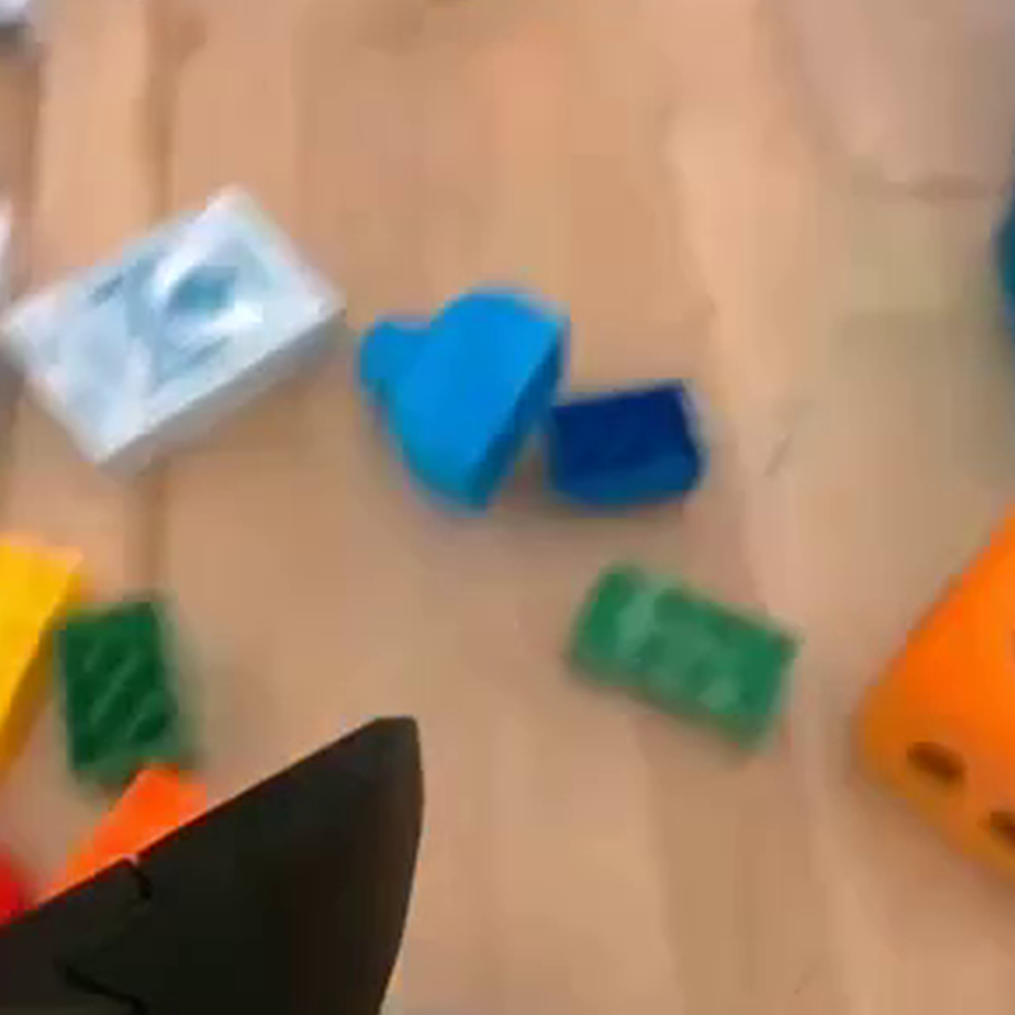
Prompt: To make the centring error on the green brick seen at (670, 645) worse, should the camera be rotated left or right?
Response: left

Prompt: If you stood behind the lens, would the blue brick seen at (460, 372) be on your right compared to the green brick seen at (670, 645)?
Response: no

